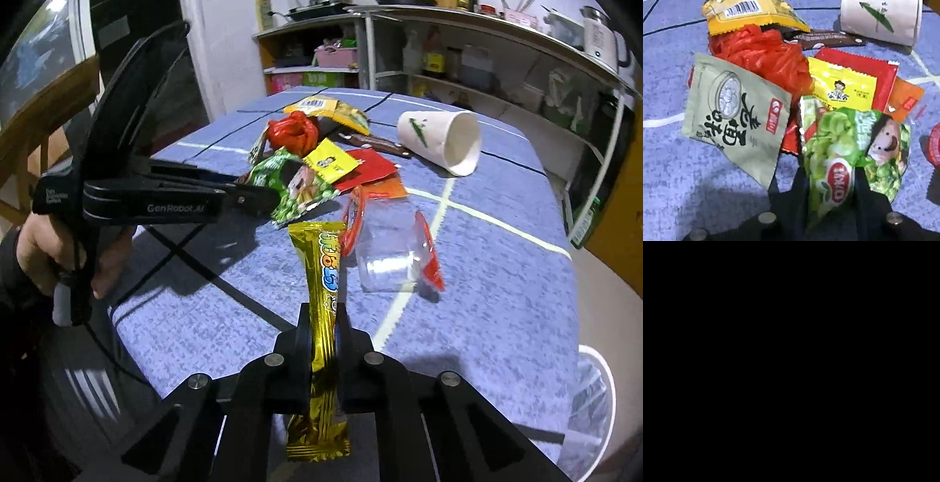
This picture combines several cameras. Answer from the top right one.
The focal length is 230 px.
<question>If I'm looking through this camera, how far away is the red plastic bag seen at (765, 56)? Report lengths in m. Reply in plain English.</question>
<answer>The red plastic bag seen at (765, 56) appears at a camera distance of 0.132 meters.</answer>
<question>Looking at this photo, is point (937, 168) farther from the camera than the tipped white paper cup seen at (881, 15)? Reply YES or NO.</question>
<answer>NO</answer>
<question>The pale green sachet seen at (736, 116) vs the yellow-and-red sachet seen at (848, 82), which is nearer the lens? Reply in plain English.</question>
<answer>For the pale green sachet seen at (736, 116) versus the yellow-and-red sachet seen at (848, 82), closer to the camera is the pale green sachet.</answer>
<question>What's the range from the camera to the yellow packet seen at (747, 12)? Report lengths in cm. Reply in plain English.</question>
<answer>The yellow packet seen at (747, 12) appears at a camera distance of 16.3 centimeters.</answer>
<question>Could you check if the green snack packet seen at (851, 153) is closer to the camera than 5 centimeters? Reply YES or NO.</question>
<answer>NO</answer>
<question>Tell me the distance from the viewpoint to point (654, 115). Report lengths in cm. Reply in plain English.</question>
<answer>Point (654, 115) sits 16.1 centimeters from the camera.</answer>
